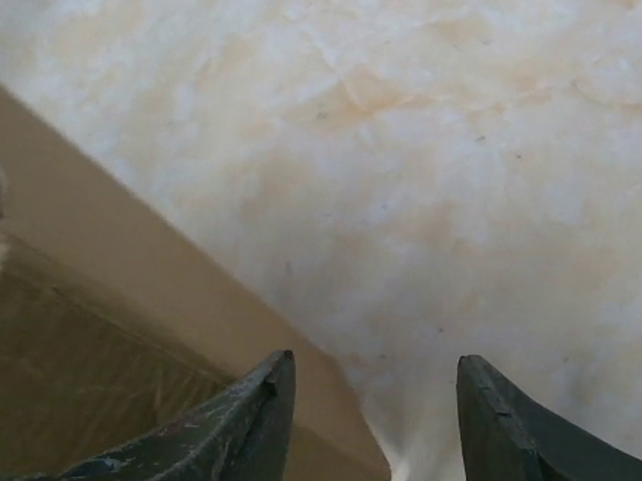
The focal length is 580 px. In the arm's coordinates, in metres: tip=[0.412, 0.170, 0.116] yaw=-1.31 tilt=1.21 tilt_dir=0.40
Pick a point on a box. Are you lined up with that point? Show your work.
Box: pixel (76, 323)
Going straight down, the gripper lands at: (452, 414)
Gap right in the picture ≈ -0.040 m
Gap up in the picture ≈ 0.001 m
Picture right, in the arm's axes = (cos(yaw), sin(yaw)) = (cos(-1.31), sin(-1.31)) = (0.258, -0.966)
Picture up, in the arm's axes = (-sin(yaw), cos(yaw)) = (0.966, 0.258)
Move = gap right × picture right + gap up × picture up = -0.040 × (0.258, -0.966) + 0.001 × (0.966, 0.258) = (-0.009, 0.039) m
Goal = tip + move = (0.412, 0.170) + (-0.009, 0.039) = (0.403, 0.209) m
Distance to move = √((-0.009)² + 0.039²) = 0.040 m
Lined up (within 0.02 m)? 0.040 ≥ 0.02, so no
